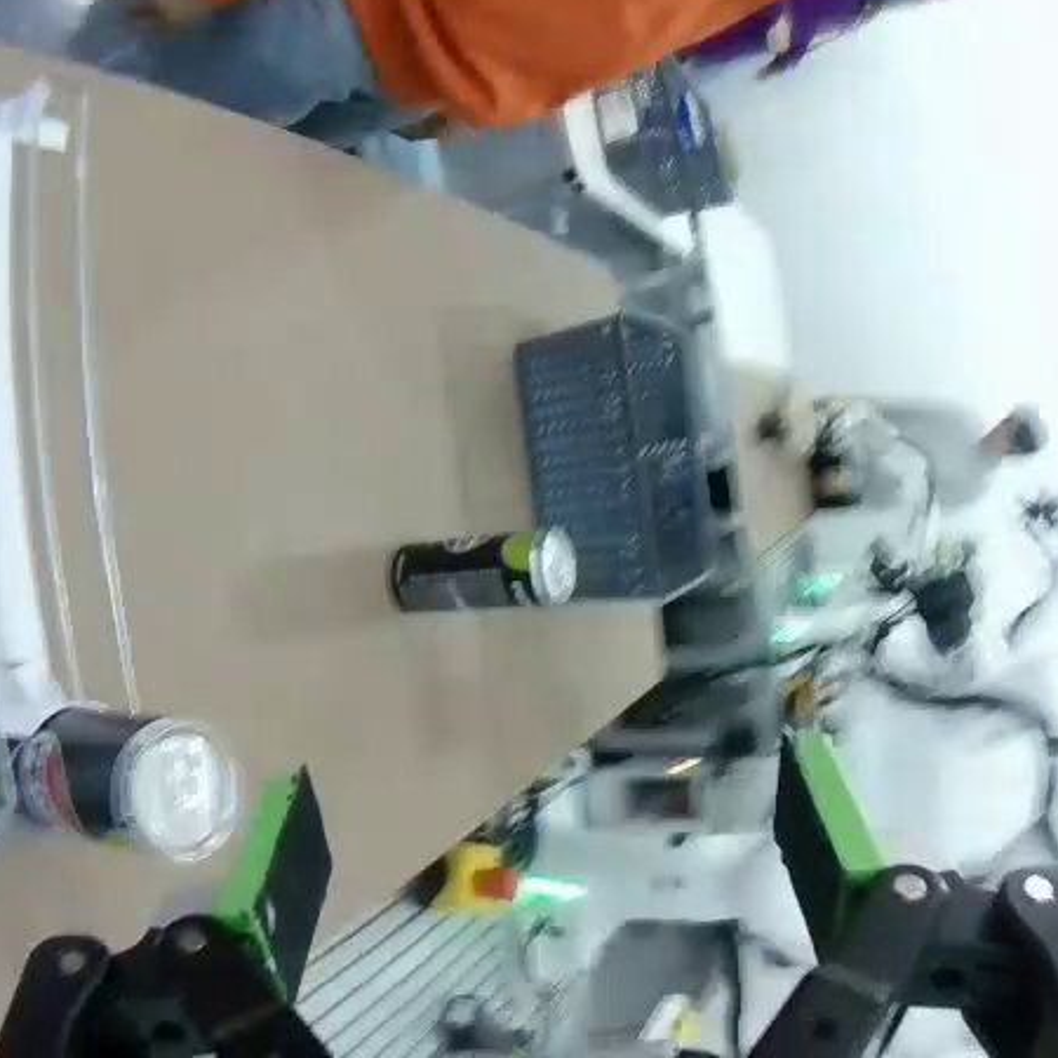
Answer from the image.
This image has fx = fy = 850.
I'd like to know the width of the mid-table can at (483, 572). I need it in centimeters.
I'd estimate 5.2 cm.
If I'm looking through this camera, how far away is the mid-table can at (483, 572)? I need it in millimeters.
Roughly 628 mm from the viewpoint.
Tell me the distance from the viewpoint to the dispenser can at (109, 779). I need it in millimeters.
I'd say 278 mm.
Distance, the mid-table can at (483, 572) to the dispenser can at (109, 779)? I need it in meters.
About 0.375 m, straight-line.
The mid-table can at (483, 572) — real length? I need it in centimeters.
My estimate is 15.0 cm.
